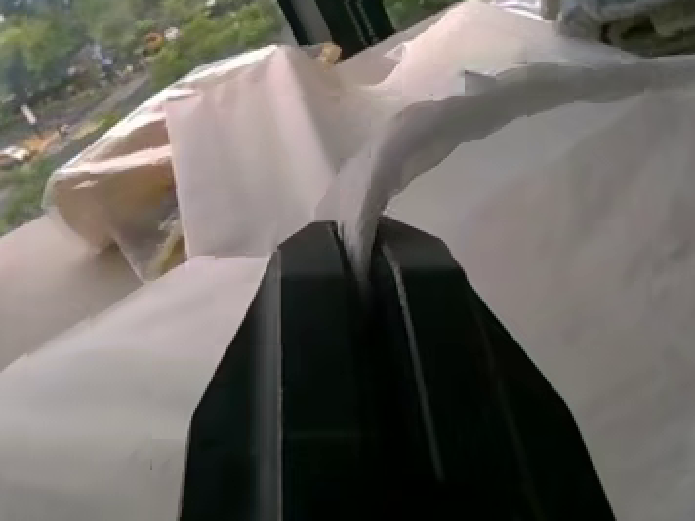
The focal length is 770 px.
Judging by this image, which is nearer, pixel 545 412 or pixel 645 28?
pixel 545 412

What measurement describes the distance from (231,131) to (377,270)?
0.344m

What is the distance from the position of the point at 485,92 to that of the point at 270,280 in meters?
0.042

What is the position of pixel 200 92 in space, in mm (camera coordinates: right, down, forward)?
(-89, -102, 453)

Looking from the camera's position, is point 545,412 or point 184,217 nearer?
point 545,412

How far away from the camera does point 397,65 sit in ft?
1.566

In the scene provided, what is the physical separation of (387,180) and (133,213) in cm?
38.3

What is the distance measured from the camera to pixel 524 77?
0.355 ft

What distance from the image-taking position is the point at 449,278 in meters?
0.078

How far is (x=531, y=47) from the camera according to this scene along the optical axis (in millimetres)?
411

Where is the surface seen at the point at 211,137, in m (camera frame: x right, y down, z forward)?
(-0.075, -0.068, 0.416)

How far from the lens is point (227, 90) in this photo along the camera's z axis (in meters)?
0.444

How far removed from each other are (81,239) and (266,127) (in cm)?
15.7

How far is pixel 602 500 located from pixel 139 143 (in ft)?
1.447

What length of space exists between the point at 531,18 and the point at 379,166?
0.388 meters

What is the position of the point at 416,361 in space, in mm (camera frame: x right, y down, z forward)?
(6, 9, 69)

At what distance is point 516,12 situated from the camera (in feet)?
1.529

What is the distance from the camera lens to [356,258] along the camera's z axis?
87 mm

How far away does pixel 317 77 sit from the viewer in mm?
439

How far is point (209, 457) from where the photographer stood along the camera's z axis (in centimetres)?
6.4
